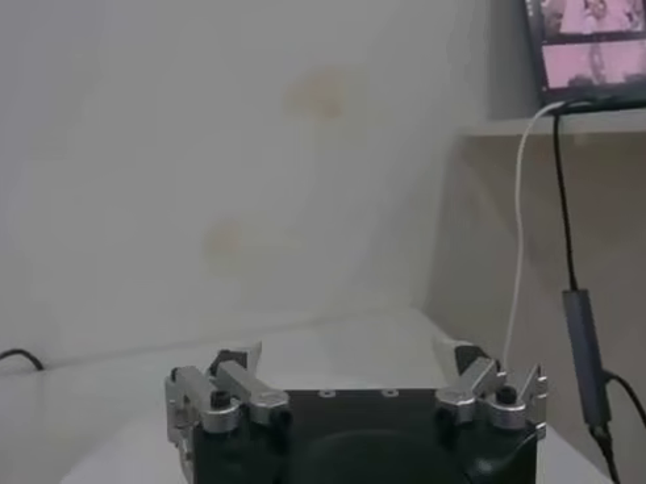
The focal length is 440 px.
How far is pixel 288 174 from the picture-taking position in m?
0.58

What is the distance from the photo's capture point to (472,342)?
2.290 feet

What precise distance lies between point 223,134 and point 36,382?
1.275ft

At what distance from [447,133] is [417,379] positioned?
34.7 cm

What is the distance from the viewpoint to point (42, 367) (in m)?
0.57

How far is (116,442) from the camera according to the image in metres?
0.38

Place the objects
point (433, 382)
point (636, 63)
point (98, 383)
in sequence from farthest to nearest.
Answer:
point (636, 63), point (98, 383), point (433, 382)

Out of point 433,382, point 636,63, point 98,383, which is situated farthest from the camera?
point 636,63

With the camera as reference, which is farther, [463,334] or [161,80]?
[463,334]

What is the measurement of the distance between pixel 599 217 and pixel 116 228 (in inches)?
28.24

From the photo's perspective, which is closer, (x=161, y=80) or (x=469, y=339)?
(x=161, y=80)

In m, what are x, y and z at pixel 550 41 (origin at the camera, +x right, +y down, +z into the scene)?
(0.298, -0.262, 0.563)

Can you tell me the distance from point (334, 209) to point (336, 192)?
0.94 inches

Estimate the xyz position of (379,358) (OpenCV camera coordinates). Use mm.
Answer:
(69, 142, 527)

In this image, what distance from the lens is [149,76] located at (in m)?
0.53

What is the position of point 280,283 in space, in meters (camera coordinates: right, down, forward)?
(-0.059, 0.059, 0.614)

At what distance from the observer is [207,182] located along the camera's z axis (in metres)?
0.56

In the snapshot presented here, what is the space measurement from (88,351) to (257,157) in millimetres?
345

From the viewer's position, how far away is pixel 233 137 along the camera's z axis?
22.05 inches

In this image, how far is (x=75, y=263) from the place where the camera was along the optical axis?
1.813 ft

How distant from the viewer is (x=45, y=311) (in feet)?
1.83

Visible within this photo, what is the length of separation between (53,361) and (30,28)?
40.8cm

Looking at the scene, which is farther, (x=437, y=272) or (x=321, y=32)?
(x=437, y=272)
